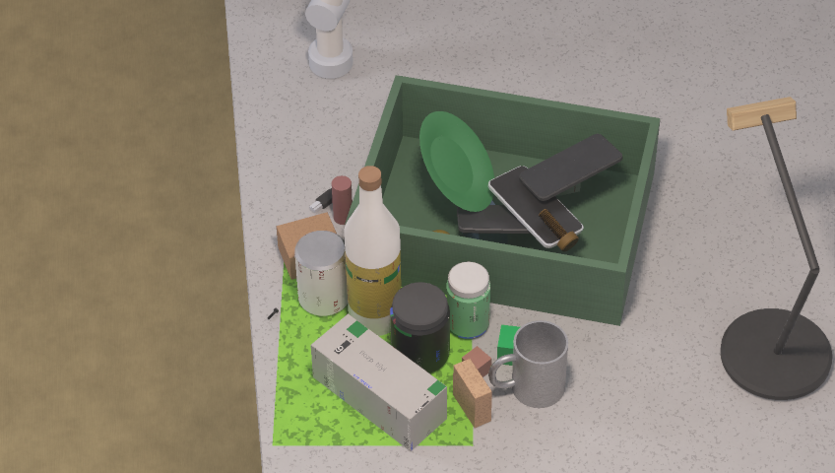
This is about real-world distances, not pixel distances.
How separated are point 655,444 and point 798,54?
0.798m

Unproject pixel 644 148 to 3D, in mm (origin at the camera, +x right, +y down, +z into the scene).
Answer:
(337, -131, 3193)

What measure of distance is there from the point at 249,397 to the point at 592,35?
1.008 metres

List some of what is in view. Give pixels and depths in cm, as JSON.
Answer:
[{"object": "box", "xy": [472, 393], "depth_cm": 289.9}, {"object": "bottle", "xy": [372, 256], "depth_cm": 291.7}]

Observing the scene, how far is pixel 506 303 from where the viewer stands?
3080mm

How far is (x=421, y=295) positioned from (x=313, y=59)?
571 mm

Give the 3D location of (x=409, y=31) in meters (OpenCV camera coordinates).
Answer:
(-0.013, -0.329, 3.450)

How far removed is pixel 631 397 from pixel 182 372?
127.0 centimetres

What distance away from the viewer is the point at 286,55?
3.416 metres

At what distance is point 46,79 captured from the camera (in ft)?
14.804

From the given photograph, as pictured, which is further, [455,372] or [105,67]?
[105,67]

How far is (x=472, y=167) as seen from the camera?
3163 millimetres

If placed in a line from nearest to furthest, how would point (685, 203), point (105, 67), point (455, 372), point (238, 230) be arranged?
point (455, 372)
point (685, 203)
point (238, 230)
point (105, 67)

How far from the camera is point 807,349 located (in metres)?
3.007

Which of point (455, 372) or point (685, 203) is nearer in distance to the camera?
point (455, 372)

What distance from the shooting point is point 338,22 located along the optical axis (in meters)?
3.293

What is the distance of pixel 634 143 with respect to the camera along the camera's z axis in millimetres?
3190

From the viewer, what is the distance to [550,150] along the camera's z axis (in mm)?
3244
